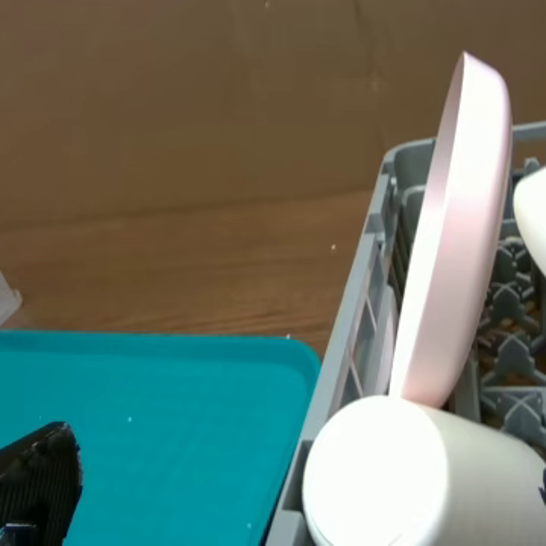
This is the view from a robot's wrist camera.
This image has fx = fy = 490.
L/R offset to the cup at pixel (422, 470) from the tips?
Right 3.4cm.
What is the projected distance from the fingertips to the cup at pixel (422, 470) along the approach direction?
4.0cm.
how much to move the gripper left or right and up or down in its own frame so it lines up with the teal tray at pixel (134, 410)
Left 13.8cm and down 18.5cm.
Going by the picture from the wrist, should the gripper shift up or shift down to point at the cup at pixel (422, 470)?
Down.
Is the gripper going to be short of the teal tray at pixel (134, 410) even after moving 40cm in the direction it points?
No.
